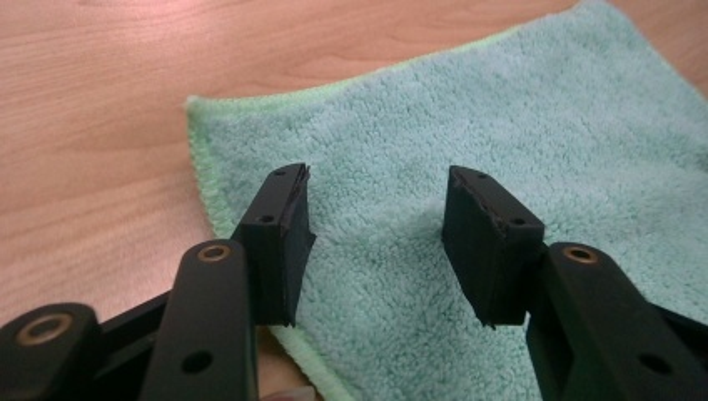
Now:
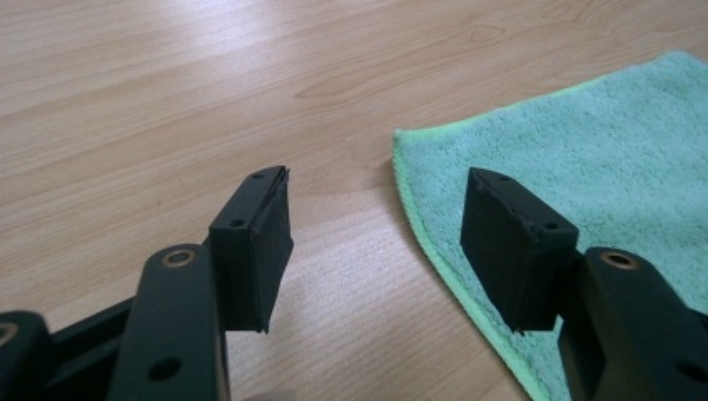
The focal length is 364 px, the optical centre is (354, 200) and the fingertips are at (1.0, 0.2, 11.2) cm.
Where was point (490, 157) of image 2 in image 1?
[363, 140]
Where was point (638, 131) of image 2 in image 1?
[558, 98]
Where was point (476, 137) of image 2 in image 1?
[345, 111]
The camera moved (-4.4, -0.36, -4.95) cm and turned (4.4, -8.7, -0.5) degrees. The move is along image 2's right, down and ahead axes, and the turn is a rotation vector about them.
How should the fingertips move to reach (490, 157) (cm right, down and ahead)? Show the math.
Same point in image 1: (363, 140)
Lens distortion: small
Without the rotation = (363, 140) rotated by (-4.4, 8.7, 0.5) degrees = (419, 168)
Shift in x = 419 - 490 = -71 px
Pixels from centre = 419 - 354 = 65 px
Depth = (focal length * move right - pixels from centre * move ahead) / shift = (364 * (-4.4) - 65 * (-4.95)) / (-71) = (-1601.6 - (-321.75)) / (-71) = -1279.85 / (-71) = 18.0 cm
Right of the camera = (x - centre x) * depth / focal length = (490 - 354) * 18.0 / 364 = 6.7 cm
Down from the camera = (y - centre y) * depth / focal length = (157 - 200) * 18.0 / 364 = -2.1 cm
Offset = (right, down, depth) - fingertips = (6.7, -2.1, 18.0) - (1.0, 0.2, 11.2) = (5.7, -2.3, 6.8) cm
Between the fingers? no
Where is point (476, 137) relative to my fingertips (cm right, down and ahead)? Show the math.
Same point in image 1: (345, 111)
Lens distortion: small
Without the rotation = (345, 111) rotated by (-4.4, 8.7, 0.5) degrees = (401, 140)
Shift in x = 401 - 476 = -75 px
Pixels from centre = 401 - 354 = 47 px
Depth = (focal length * move right - pixels from centre * move ahead) / shift = (364 * (-4.4) - 47 * (-4.95)) / (-75) = (-1601.6 - (-232.65)) / (-75) = -1368.95 / (-75) = 18.3 cm
Right of the camera = (x - centre x) * depth / focal length = (476 - 354) * 18.3 / 364 = 6.1 cm
Down from the camera = (y - centre y) * depth / focal length = (137 - 200) * 18.3 / 364 = -3.2 cm
Offset = (right, down, depth) - fingertips = (6.1, -3.2, 18.3) - (1.0, 0.2, 11.2) = (5.1, -3.4, 7.1) cm
Between the fingers? no
